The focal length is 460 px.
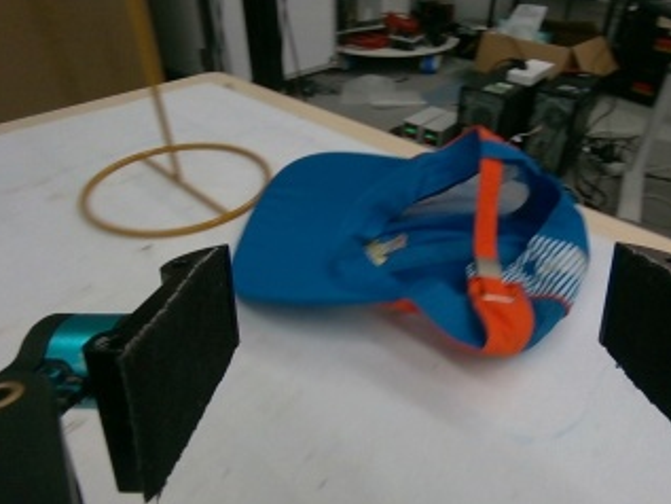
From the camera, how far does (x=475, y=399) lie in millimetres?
237

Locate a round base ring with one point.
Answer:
(174, 189)

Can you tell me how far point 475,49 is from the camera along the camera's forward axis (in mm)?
2868

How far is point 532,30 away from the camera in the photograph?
2.331m

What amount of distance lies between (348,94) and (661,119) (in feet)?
4.963

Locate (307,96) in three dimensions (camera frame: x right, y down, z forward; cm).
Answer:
(-14.1, -83.3, 247.9)

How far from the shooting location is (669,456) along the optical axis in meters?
0.207

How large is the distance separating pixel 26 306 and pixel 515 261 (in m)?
0.315

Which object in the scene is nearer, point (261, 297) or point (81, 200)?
point (261, 297)

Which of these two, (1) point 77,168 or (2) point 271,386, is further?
(1) point 77,168

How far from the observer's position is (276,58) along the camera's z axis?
1451 millimetres

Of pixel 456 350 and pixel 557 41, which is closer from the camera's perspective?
pixel 456 350

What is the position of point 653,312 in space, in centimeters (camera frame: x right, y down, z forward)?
(6.1, 1.2, 8.3)

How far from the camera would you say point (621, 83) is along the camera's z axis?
7.806 ft

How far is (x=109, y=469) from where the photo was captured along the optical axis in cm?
21.7

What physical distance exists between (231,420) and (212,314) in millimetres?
161

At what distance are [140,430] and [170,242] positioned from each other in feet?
1.001

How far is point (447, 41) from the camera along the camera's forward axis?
2.859 m
